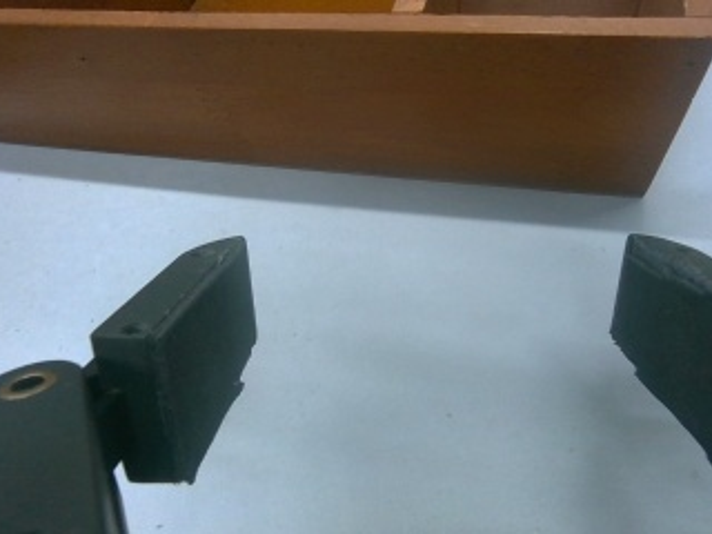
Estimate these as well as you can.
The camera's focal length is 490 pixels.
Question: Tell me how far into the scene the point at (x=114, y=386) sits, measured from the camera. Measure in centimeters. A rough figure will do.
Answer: 7

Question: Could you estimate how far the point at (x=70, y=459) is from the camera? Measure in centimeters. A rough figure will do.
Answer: 5

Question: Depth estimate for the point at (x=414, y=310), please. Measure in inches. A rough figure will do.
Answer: 5

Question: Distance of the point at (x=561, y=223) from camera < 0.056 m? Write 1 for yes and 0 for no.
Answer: 0

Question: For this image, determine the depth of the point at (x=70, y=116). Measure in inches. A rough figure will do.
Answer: 7

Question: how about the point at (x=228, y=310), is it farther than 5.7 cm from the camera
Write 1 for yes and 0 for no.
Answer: 1

